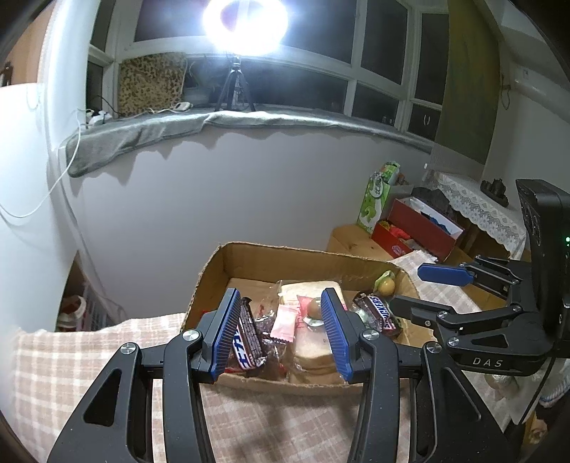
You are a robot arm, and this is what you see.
### Which has the lower depth value, the yellow fruit @ <387, 285> or the wrapped bread loaf @ <309, 342>? Tell me briefly.
The wrapped bread loaf is in front.

### Need the camera-distance difference: the open cardboard box @ <270, 253> minus pixel <380, 363>. Tell me briefly.
Close to 22.9cm.

### Please tell me the depth of pixel <388, 133> as seen from the camera. Tell me briefly.
77.1cm or so.

### How far into the scene is pixel <266, 104>, counting from the camera? Tell me briefly.
Approximately 119.1cm.

### Camera distance of pixel <343, 195>? Tell me briefly.
The camera is 84.0cm from pixel <343, 195>.

### From this vantage point, how far off is pixel <146, 164>? Tell me briefly.
I'd say 47.0cm.

### Between the wrapped bread loaf @ <309, 342> and pixel <245, 290>, what's the distance? Tell me briefly.
About 12.4cm, straight-line.

